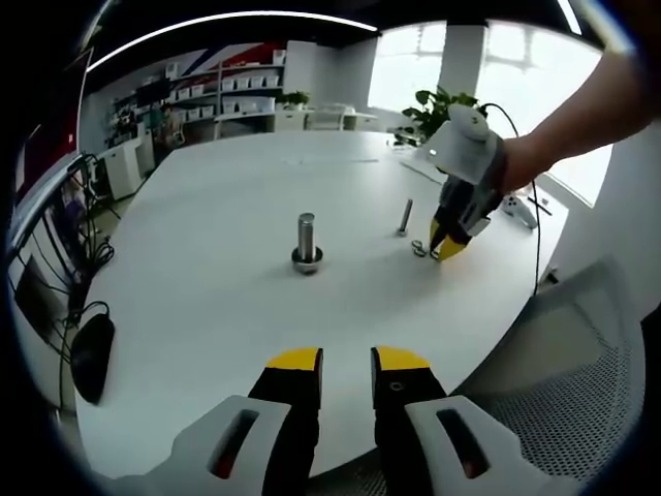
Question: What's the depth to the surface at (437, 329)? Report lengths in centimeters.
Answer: 21 cm.

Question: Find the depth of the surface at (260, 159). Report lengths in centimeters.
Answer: 58 cm.

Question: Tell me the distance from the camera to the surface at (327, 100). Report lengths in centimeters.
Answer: 433 cm.

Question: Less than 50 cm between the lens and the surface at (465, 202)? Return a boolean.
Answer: True

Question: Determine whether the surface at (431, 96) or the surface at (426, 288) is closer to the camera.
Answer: The surface at (426, 288).

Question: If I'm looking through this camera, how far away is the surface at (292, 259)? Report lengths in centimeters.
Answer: 24 cm.

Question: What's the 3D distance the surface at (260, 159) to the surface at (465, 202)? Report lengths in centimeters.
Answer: 56 cm.

